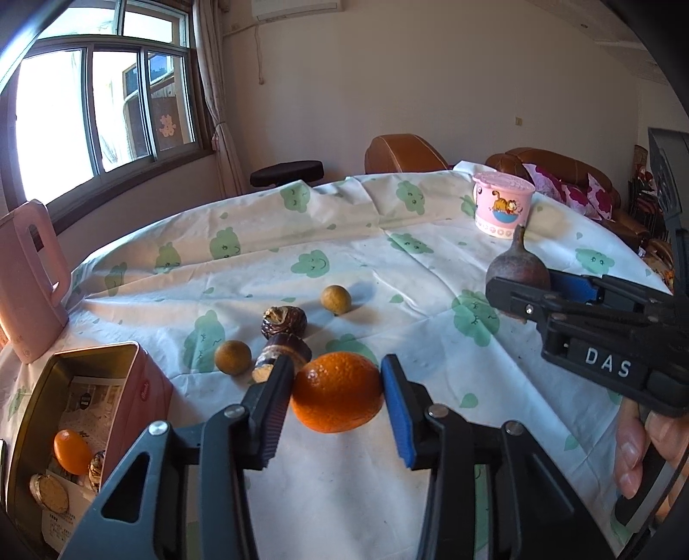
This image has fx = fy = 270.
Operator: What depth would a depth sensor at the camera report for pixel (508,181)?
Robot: 31 centimetres
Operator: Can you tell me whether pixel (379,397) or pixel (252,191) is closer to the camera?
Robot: pixel (379,397)
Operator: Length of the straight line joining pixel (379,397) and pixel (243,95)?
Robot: 267 centimetres
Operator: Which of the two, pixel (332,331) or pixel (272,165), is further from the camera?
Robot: pixel (272,165)
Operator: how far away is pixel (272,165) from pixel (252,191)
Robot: 33 centimetres
